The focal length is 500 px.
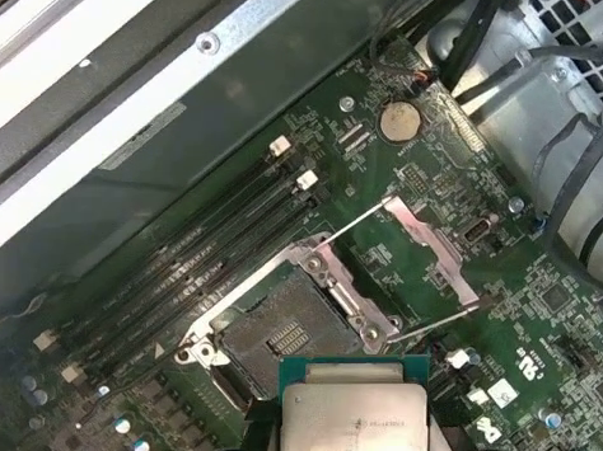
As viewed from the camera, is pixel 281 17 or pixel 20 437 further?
pixel 20 437

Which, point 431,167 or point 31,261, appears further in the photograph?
point 431,167

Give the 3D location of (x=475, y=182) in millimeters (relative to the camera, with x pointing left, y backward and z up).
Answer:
(-90, -257, 22)

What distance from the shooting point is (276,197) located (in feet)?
0.845

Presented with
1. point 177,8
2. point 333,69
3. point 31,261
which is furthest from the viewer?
point 333,69

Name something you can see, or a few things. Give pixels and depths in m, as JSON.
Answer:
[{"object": "cpu", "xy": [354, 449], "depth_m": 0.142}, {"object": "open socket", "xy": [280, 337], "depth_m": 0.261}]

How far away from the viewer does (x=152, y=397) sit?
262 mm

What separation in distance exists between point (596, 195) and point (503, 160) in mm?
56

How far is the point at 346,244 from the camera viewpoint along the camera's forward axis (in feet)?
0.855

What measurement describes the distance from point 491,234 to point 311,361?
0.147 m

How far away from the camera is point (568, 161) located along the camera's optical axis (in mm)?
269

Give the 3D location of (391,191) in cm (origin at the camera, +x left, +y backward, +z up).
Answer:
(-4.6, -25.8, 1.8)

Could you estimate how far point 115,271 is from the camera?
0.865ft

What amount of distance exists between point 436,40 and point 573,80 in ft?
0.252

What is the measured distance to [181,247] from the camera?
0.261 metres

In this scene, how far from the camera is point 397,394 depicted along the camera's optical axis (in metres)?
0.142

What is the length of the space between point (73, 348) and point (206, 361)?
0.216 ft

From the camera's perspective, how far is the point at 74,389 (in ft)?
0.878
